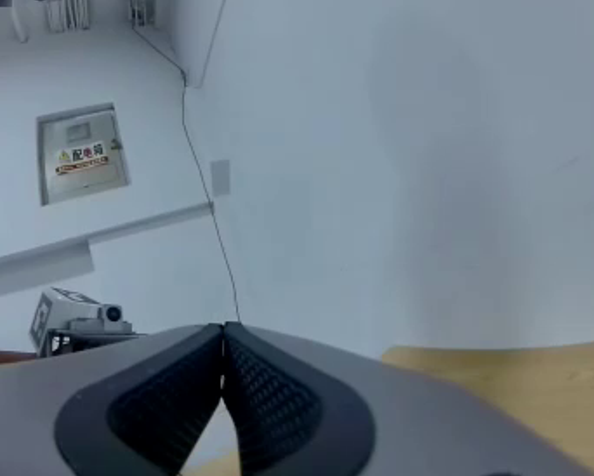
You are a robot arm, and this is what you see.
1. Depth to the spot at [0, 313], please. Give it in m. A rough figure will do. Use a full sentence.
Measured from the camera, the spot at [0, 313] is 0.76 m away.
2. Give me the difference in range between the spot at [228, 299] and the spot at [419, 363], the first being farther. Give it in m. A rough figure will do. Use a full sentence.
The depth of the spot at [228, 299] minus the depth of the spot at [419, 363] comes out to 0.69 m.
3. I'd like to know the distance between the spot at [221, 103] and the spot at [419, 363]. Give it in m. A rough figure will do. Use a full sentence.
Measured in 3D, the distance from the spot at [221, 103] to the spot at [419, 363] is 1.23 m.
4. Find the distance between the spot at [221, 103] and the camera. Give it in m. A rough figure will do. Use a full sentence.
Seen from the camera, the spot at [221, 103] lies at a depth of 1.10 m.
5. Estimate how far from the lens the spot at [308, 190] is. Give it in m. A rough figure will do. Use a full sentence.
Relative to the camera, the spot at [308, 190] sits at a depth of 0.86 m.
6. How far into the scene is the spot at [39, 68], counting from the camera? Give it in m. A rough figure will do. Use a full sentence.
The spot at [39, 68] appears at a camera distance of 0.90 m.
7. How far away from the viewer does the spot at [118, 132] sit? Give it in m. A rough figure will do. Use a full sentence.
The camera depth at the spot at [118, 132] is 1.12 m.
